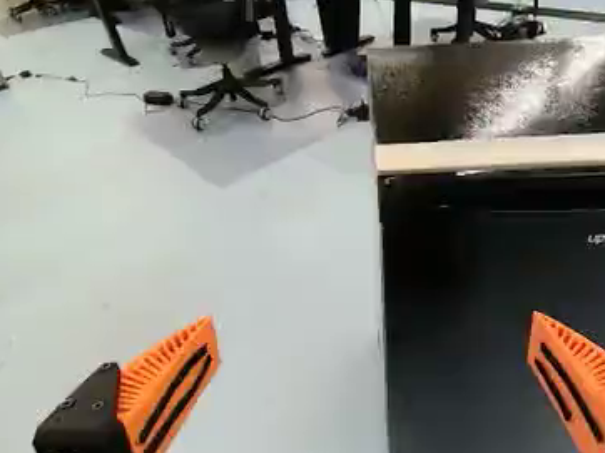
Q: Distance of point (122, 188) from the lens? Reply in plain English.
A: Around 6.7 ft.
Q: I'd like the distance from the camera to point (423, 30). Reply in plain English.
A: Estimated at 11.3 ft.
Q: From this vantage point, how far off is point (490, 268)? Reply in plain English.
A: 1.2 ft from the camera.
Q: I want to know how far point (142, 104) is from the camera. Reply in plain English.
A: The camera is 9.5 ft from point (142, 104).
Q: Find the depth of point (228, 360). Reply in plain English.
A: Point (228, 360) sits about 3.8 ft away.
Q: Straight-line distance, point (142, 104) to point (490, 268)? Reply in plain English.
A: About 9.6 ft, straight-line.
